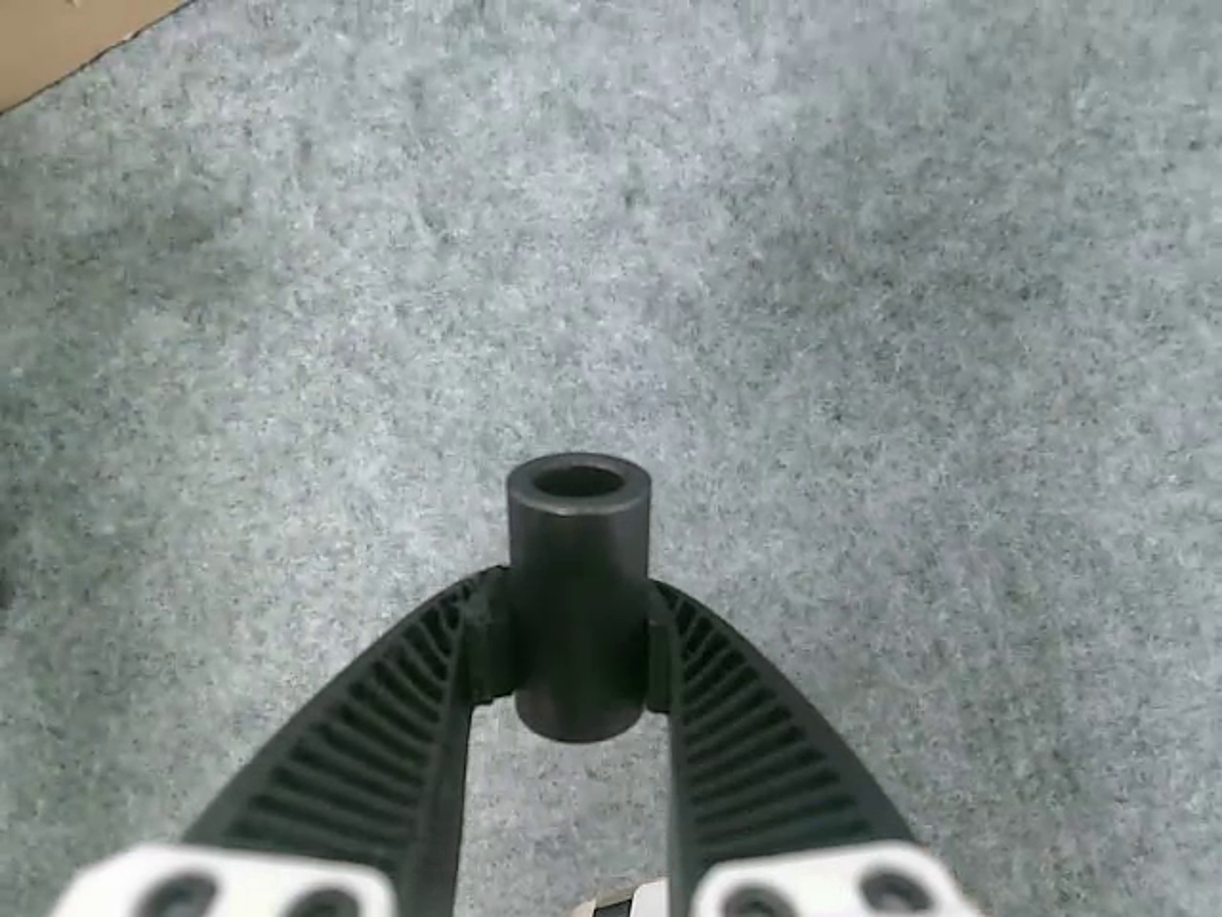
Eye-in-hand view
(1) Ignore everything else; how wide is the dark cylindrical metal sleeve in cm?
Solution: 2
(2) What's the span of the dark cylindrical metal sleeve along its longest direction in cm?
Solution: 4
(3) i need the depth for the dark cylindrical metal sleeve
I need it in cm.
Solution: 12
(4) The dark cylindrical metal sleeve at (587, 650) from the cardboard box at (48, 37), distance in cm?
Solution: 24
